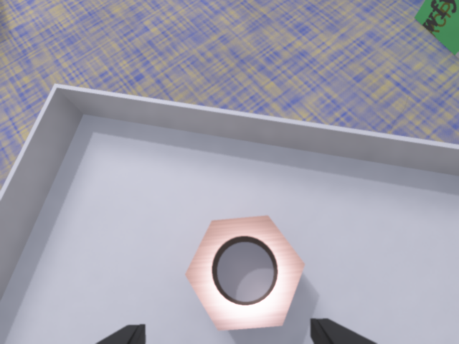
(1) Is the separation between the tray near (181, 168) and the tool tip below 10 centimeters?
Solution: Yes.
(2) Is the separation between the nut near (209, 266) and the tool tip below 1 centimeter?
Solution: No.
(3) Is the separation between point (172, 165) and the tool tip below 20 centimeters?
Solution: Yes.
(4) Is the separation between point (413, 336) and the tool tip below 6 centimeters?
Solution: No.
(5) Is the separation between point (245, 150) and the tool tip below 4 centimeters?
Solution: No.
